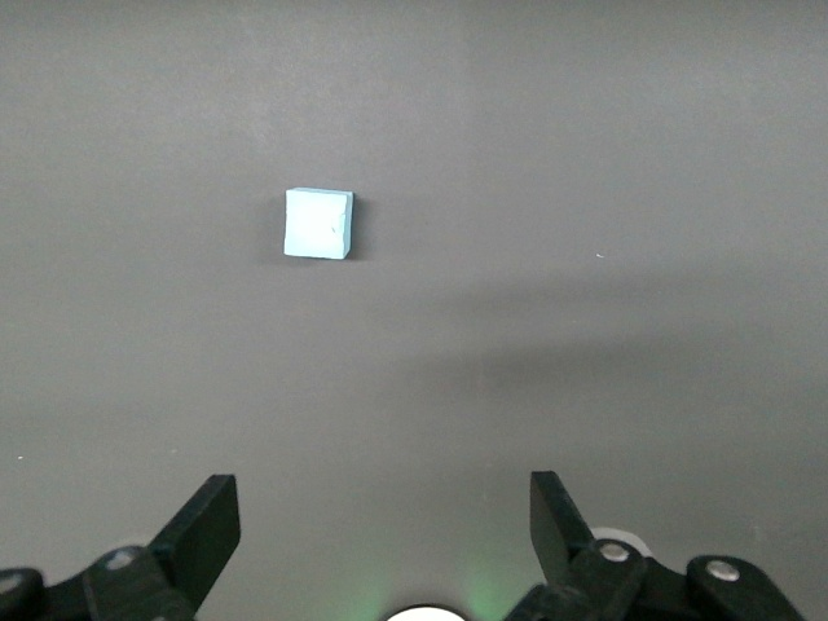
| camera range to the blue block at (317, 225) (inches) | 19.0 |
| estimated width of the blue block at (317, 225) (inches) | 2.4 |
